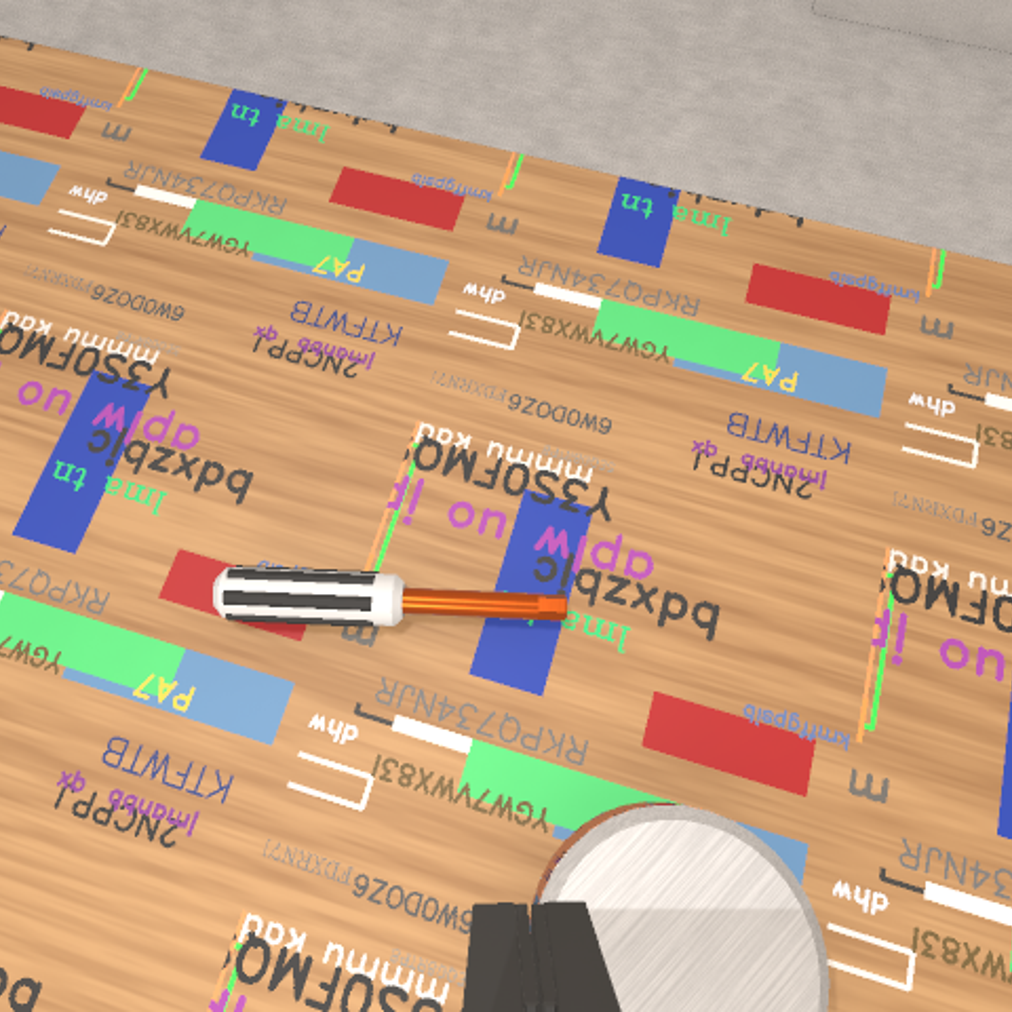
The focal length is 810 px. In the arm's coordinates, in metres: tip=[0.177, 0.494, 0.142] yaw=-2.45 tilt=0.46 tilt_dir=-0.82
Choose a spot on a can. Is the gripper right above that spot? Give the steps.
Can: at (692, 911)
Spot straight below the gripper: (519, 868)
Offset right in the image: about 0.048 m
Offset up in the image: about -0.009 m
Image right, in the arm's axes = (cos(yaw), sin(yaw)) = (cos(-2.45), sin(-2.45)) = (-0.770, -0.638)
Image up, in the arm's axes = (-sin(yaw), cos(yaw)) = (0.638, -0.770)
Move = offset right * image right + offset up * image up = 0.048 * (-0.770, -0.638) + (-0.009) * (0.638, -0.770) = (-0.043, -0.024) m
Target = tip + move = (0.177, 0.494) + (-0.043, -0.024) = (0.134, 0.470) m
Distance to move = sqrt((-0.043)^2 + (-0.024)^2) = 0.049 m
Lined up (within 0.02 m)? 0.049 >= 0.02, so no
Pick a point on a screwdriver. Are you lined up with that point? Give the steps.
Screwdriver: at (361, 599)
Spot straight below the gripper: (519, 868)
Offset right in the image: about -0.052 m
Offset up in the image: about 0.088 m
Image right, in the arm's axes = (cos(yaw), sin(yaw)) = (cos(-2.45), sin(-2.45)) = (-0.770, -0.638)
Image up, in the arm's axes = (-sin(yaw), cos(yaw)) = (0.638, -0.770)
Move = offset right * image right + offset up * image up = -0.052 * (-0.770, -0.638) + 0.088 * (0.638, -0.770) = (0.096, -0.035) m
Target = tip + move = (0.177, 0.494) + (0.096, -0.035) = (0.273, 0.459) m
Distance to move = sqrt(0.096^2 + (-0.035)^2) = 0.102 m
Lined up (within 0.02 m)? 0.102 >= 0.02, so no
